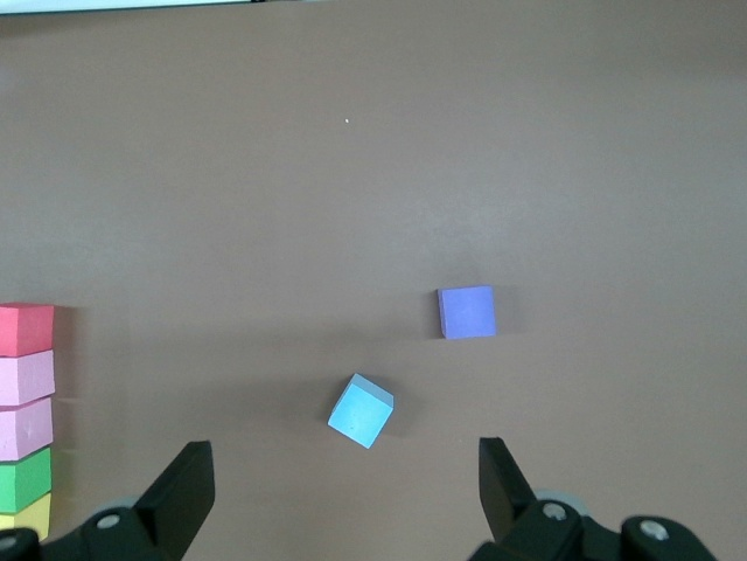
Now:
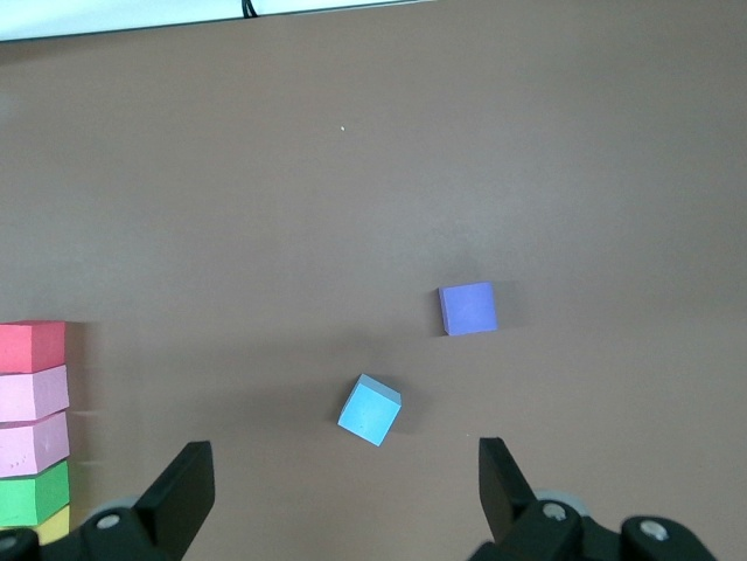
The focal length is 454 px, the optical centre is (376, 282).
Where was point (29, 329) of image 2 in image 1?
[16, 311]
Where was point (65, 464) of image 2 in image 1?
[48, 451]
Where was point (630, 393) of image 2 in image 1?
[629, 406]
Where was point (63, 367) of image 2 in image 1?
[50, 352]
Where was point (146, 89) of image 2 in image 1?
[147, 71]
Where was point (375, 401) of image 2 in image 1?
[367, 402]
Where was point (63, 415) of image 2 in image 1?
[48, 401]
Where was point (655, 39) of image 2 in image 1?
[673, 43]
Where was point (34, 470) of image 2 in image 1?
[15, 456]
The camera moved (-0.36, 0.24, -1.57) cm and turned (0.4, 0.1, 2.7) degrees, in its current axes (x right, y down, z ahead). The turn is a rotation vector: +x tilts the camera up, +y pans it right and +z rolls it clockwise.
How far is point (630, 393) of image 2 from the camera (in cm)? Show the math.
Match in image 1: (629, 406)
Lens distortion: small
Corrected for the turn = (629, 406) rotated by (-0.4, -0.1, -2.7) degrees = (634, 397)
Parallax in x = 634 - 630 = 4 px, too small to triangulate
Depth ≈ 61.0 cm
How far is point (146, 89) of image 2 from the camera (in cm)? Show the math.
Match in image 1: (147, 71)
Lens distortion: small
Corrected for the turn = (147, 71) rotated by (-0.4, -0.1, -2.7) degrees = (137, 86)
Parallax in x = 137 - 146 = -9 px, too small to triangulate
Depth ≈ 62.6 cm
